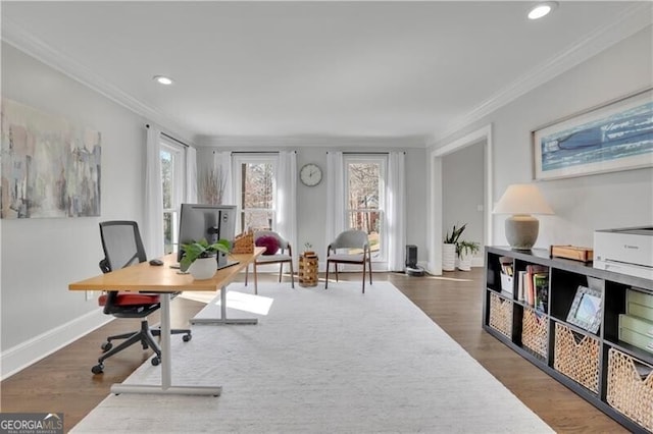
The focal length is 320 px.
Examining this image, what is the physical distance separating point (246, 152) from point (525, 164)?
4.11 meters

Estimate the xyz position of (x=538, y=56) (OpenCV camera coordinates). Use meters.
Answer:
(1.66, -1.26, 2.49)

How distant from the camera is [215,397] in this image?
72.4 inches

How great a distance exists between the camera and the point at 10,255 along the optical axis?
6.98 feet

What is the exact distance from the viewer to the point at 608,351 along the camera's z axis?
5.77ft

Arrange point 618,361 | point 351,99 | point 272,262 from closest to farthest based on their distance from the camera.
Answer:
point 618,361 → point 351,99 → point 272,262

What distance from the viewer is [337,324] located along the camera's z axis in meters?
3.01

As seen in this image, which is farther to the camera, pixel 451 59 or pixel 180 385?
pixel 451 59

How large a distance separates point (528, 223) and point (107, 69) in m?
3.77

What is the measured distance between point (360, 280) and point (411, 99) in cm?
270

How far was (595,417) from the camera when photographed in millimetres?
1706

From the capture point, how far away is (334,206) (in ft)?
17.9

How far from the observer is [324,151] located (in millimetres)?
5539

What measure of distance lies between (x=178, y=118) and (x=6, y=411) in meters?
3.49

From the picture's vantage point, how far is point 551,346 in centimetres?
218

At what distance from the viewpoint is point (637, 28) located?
1960 millimetres

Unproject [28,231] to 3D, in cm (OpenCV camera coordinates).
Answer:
(-212, 11, 226)

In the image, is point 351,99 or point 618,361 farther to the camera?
point 351,99

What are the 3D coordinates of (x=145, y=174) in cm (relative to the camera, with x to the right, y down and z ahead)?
(-213, -50, 374)

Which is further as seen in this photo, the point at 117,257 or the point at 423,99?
the point at 423,99

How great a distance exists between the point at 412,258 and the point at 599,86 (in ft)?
11.7

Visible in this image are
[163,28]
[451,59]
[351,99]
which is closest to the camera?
[163,28]

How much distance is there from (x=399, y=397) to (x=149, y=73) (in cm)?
322
